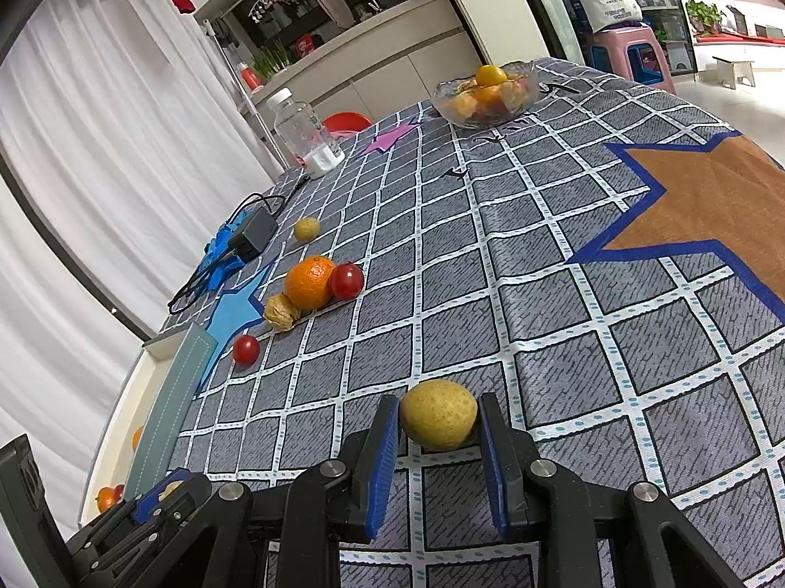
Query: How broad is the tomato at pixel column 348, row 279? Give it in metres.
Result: I'd say 0.022 m.
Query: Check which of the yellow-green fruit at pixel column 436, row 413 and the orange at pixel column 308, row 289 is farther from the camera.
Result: The orange is the more distant one.
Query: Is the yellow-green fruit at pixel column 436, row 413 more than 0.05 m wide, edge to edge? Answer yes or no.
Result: No
